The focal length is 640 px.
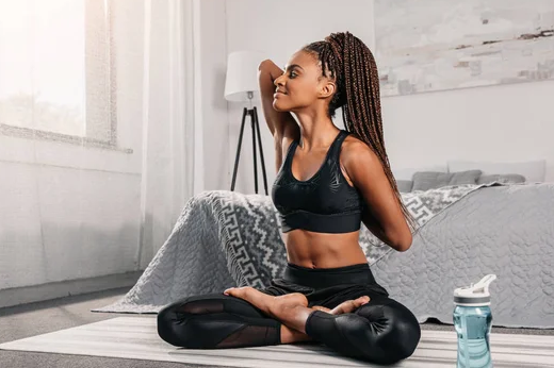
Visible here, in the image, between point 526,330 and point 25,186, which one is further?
point 25,186

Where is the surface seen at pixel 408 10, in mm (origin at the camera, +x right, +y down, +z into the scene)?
(923, -1223, 4538)

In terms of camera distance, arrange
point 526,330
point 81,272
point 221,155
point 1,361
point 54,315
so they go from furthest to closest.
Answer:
point 221,155 > point 81,272 > point 54,315 > point 526,330 > point 1,361

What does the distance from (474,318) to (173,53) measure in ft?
11.5

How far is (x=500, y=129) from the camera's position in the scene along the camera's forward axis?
428 centimetres

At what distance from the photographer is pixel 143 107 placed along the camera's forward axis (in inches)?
153

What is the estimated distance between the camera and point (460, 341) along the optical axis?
3.65 ft

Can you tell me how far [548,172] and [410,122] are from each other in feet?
3.14

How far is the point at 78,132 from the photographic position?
10.9ft

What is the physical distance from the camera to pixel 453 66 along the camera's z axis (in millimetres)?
4384

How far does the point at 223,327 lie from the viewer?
159cm

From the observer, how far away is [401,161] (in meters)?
4.51

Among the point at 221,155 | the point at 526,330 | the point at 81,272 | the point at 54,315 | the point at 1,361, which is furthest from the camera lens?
the point at 221,155

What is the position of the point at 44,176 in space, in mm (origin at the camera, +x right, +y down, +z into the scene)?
(-1106, -38, 3057)

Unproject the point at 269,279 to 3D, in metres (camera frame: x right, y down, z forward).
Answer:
(-0.03, 0.35, 2.36)

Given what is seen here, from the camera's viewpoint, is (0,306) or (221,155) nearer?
(0,306)

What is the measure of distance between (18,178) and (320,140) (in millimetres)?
1778

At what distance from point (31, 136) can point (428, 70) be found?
2.69 m

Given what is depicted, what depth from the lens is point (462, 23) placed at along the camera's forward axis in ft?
14.3

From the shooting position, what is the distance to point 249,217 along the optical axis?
246 centimetres

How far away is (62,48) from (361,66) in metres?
2.10

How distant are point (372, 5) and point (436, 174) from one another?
1.49m

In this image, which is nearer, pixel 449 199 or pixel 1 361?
pixel 1 361
